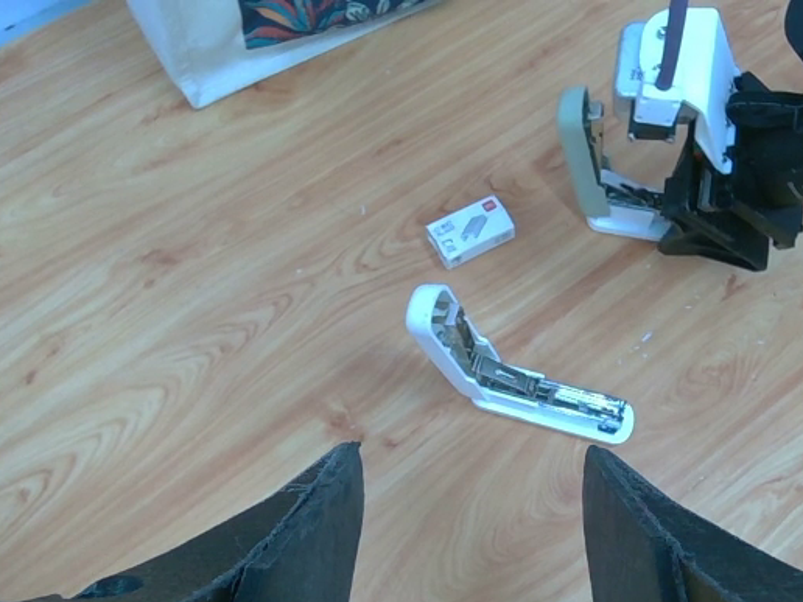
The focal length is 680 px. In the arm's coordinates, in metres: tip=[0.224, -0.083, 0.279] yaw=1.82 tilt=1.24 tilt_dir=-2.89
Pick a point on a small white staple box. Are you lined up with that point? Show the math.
Small white staple box: at (476, 229)
Going straight down, the gripper lands at: (475, 564)
Gap right in the image ≈ 0.000 m
Gap up in the image ≈ 0.221 m
Image right, in the arm's axes = (cos(yaw), sin(yaw)) = (cos(1.82), sin(1.82)) = (-0.247, 0.969)
Image up, in the arm's axes = (-sin(yaw), cos(yaw)) = (-0.969, -0.247)
Move = gap right × image right + gap up × image up = 0.000 × (-0.247, 0.969) + 0.221 × (-0.969, -0.247) = (-0.214, -0.055) m
Goal = tip + move = (0.224, -0.083) + (-0.214, -0.055) = (0.010, -0.138) m
Distance to move = √((-0.214)² + (-0.055)²) = 0.221 m
Lined up (within 0.02 m)? 0.221 ≥ 0.02, so no
